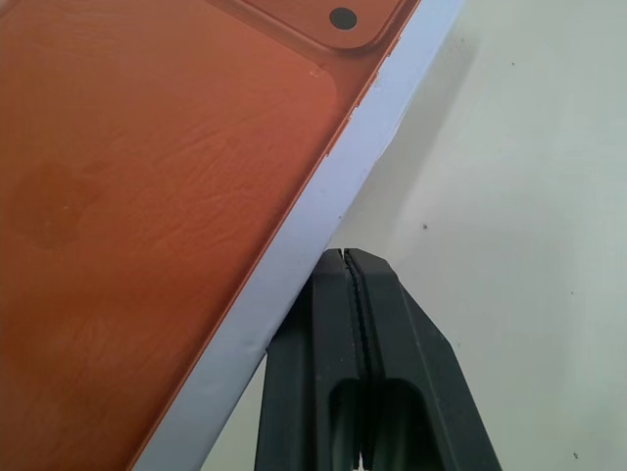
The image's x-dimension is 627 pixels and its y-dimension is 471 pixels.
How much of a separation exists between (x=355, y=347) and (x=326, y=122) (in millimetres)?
57

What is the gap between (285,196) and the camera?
0.291 feet

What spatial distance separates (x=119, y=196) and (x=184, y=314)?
0.03 m

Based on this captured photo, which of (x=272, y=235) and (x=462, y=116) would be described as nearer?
(x=272, y=235)

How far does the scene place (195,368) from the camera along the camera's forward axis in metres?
0.07

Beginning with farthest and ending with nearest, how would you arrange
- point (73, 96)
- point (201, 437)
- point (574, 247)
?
point (574, 247) > point (73, 96) > point (201, 437)

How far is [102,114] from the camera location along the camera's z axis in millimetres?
92

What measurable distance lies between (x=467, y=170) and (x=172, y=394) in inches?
4.85

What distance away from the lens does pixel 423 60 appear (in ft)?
0.29

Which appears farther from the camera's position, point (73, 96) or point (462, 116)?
point (462, 116)

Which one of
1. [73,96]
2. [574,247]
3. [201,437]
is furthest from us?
[574,247]

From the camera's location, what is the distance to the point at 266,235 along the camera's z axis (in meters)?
0.09

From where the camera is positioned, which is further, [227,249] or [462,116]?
[462,116]

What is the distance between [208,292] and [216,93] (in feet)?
0.17

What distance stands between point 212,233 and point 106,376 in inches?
1.42

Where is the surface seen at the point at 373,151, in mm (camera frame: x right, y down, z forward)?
(14, -17, 81)

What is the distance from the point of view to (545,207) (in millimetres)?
143

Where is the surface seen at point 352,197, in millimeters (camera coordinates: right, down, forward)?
(9, -7, 77)

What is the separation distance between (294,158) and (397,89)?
2.8 centimetres

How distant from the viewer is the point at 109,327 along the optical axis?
8.0 centimetres

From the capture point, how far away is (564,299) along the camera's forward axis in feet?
0.44

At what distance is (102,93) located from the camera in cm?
9.3

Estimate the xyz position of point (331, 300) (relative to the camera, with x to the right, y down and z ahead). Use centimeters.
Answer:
(0.4, 1.2, 7.2)
